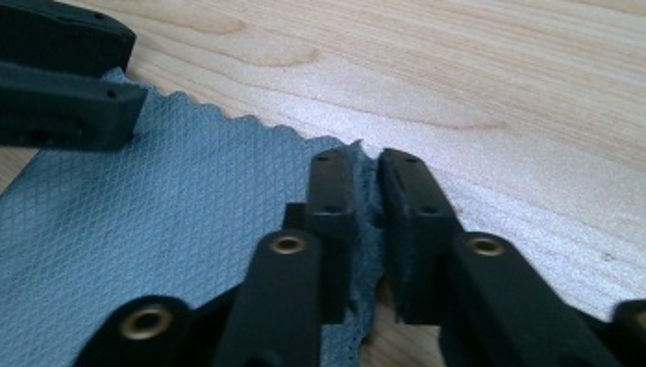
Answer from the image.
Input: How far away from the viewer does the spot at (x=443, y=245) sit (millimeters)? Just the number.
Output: 74
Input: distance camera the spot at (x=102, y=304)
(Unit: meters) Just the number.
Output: 0.100
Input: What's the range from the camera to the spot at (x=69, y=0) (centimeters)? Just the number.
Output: 17.3
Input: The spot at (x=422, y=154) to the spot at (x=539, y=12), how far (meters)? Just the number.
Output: 0.066
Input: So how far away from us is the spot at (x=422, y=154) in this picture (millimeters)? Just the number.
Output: 118
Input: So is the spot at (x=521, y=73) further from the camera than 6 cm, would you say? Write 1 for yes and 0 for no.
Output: 1
